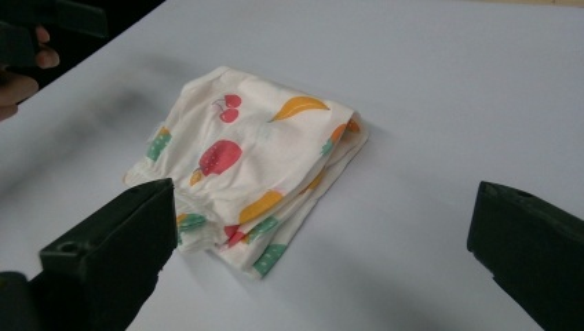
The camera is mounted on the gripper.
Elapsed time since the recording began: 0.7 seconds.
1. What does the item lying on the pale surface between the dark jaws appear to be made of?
Soft woven or knitted fabric.
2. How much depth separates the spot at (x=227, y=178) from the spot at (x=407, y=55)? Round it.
Roughly 2 inches farther from the camera.
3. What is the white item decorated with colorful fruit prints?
It is a folded piece of fabric, possibly a small garment.
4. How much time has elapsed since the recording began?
The elapsed time since the recording began is 0.7 seconds.
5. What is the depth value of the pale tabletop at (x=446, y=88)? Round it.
8 inches or so.
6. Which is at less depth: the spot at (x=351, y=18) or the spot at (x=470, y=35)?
Closer: the spot at (x=470, y=35)
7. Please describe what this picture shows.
The picture shows a folded white cloth with a colorful fruit pattern lying on a pale tabletop, with dark gripper jaws visible at the sides and part of a hand at the upper left.
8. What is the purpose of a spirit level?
A spirit level is used to check whether a surface is perfectly horizontal or vertical.
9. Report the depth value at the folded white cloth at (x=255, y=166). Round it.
About 8 inches from the camera.
